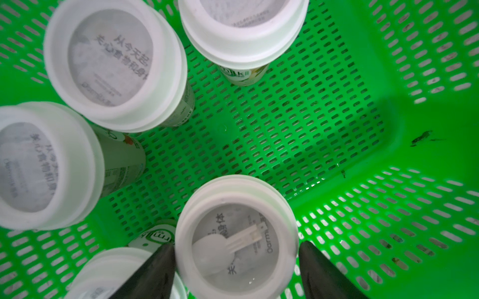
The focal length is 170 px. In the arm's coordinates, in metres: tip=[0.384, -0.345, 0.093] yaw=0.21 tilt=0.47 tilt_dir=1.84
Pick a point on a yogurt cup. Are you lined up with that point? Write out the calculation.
Yogurt cup: at (115, 56)
Spot straight below the gripper: (238, 209)
Gap right in the picture ≈ -0.061 m
Gap up in the picture ≈ 0.098 m
Picture right, in the arm's axes = (cos(yaw), sin(yaw)) = (cos(0.21), sin(0.21)) = (0.978, 0.208)
Picture up, in the arm's axes = (-sin(yaw), cos(yaw)) = (-0.208, 0.978)
Move = gap right × picture right + gap up × picture up = -0.061 × (0.978, 0.208) + 0.098 × (-0.208, 0.978) = (-0.080, 0.083) m
Target = tip + move = (0.384, -0.345) + (-0.080, 0.083) = (0.304, -0.262) m
Distance to move = √((-0.080)² + 0.083²) = 0.115 m
Lined up (within 0.02 m)? 0.115 ≥ 0.02, so no
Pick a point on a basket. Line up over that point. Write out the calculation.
Basket: at (353, 127)
Spot straight below the gripper: (238, 209)
Gap right in the picture ≈ 0.108 m
Gap up in the picture ≈ 0.074 m
Picture right, in the arm's axes = (cos(yaw), sin(yaw)) = (cos(0.21), sin(0.21)) = (0.978, 0.208)
Picture up, in the arm's axes = (-sin(yaw), cos(yaw)) = (-0.208, 0.978)
Move = gap right × picture right + gap up × picture up = 0.108 × (0.978, 0.208) + 0.074 × (-0.208, 0.978) = (0.090, 0.095) m
Target = tip + move = (0.384, -0.345) + (0.090, 0.095) = (0.474, -0.250) m
Distance to move = √(0.090² + 0.095²) = 0.131 m
Lined up to begin with (within 0.02 m)? 0.131 ≥ 0.02, so no
